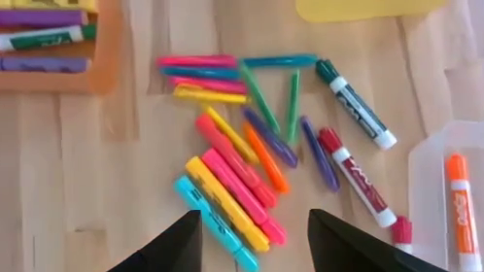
Fingertips: closer than 40 centimeters to the yellow marker at 197,169?
Yep
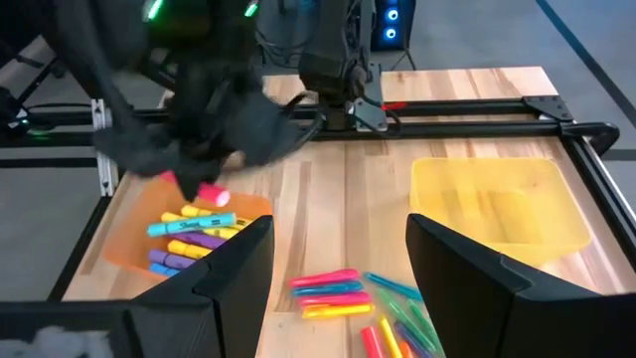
Fingertips: closer than 27 centimeters to the yellow bin at 500,198?
Nope
